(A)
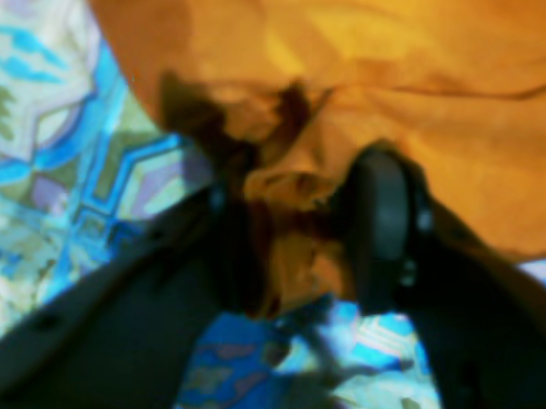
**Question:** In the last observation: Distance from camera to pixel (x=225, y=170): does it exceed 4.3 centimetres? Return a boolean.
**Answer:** true

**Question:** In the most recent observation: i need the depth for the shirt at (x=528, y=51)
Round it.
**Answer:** about 8 centimetres

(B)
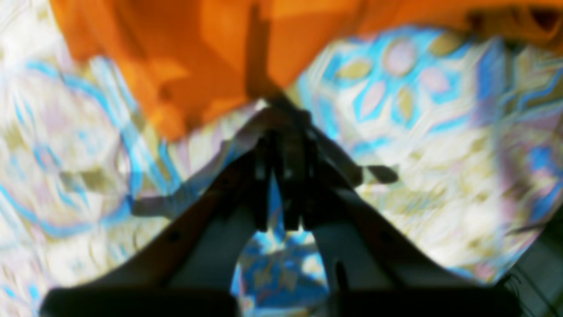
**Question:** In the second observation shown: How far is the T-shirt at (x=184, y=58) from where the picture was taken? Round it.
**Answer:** about 11 centimetres

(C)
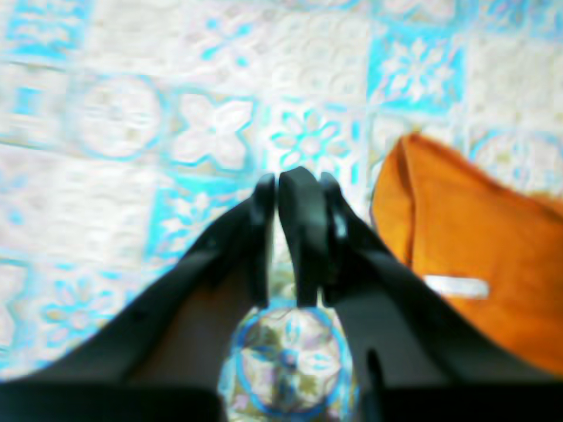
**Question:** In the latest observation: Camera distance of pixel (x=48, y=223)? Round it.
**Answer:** about 27 centimetres

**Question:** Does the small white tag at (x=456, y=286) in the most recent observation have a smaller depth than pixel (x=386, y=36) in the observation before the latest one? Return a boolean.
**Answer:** false

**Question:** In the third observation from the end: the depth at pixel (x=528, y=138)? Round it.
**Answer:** about 9 centimetres

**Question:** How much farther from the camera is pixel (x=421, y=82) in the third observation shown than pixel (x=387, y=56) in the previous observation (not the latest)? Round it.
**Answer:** 15 centimetres

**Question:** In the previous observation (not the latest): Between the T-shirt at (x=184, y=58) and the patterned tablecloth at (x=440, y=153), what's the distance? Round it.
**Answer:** about 14 centimetres

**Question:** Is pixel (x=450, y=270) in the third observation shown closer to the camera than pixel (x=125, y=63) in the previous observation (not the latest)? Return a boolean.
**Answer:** false

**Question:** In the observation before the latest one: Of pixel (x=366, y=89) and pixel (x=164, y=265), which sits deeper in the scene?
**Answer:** pixel (x=366, y=89)

